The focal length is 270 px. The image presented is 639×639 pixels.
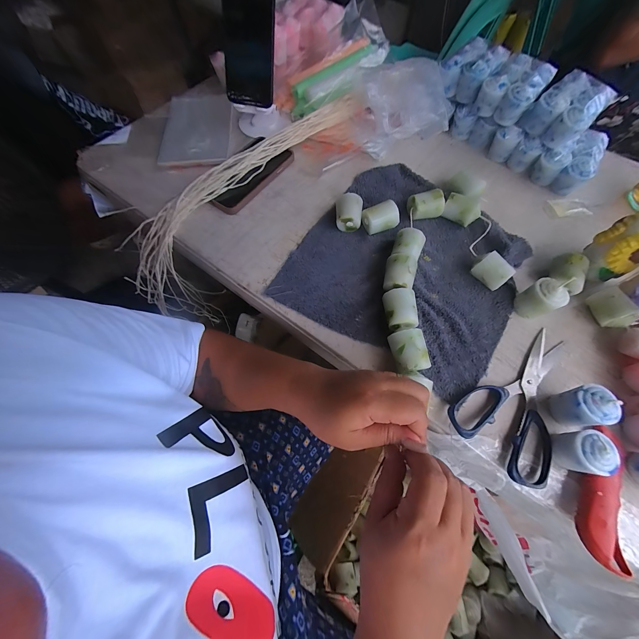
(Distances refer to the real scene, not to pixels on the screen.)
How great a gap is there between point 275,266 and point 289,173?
187 mm

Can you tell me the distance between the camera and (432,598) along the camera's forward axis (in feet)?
0.532

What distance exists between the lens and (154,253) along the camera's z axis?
0.414 m

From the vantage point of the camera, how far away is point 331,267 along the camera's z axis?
1.227ft

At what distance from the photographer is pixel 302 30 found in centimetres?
51.3

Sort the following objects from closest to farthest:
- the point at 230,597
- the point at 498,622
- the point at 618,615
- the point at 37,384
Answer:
1. the point at 37,384
2. the point at 230,597
3. the point at 618,615
4. the point at 498,622

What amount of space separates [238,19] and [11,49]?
34.15 inches

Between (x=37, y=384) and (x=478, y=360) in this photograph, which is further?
(x=478, y=360)

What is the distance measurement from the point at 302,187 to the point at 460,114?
0.298 metres

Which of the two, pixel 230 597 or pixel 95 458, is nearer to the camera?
pixel 95 458

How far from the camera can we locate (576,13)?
2.991 ft

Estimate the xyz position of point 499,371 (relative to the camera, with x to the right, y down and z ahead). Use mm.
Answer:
(208, 61, 317)

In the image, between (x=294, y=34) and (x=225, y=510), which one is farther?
(x=294, y=34)

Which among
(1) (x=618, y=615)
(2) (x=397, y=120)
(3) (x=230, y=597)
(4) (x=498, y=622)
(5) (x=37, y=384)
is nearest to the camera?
(5) (x=37, y=384)

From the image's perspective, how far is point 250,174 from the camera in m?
0.435

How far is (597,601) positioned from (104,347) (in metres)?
0.595

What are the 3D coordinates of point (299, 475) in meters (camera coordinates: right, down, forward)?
(-0.034, 0.259, 0.454)

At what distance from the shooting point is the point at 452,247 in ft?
1.294

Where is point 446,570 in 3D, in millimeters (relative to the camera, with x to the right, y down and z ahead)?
(78, 154, 168)

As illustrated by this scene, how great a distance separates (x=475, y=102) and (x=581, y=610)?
715 millimetres

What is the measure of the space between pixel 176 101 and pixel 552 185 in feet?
2.223

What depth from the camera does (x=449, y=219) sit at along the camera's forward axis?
0.404 meters

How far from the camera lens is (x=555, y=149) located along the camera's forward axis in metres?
0.409
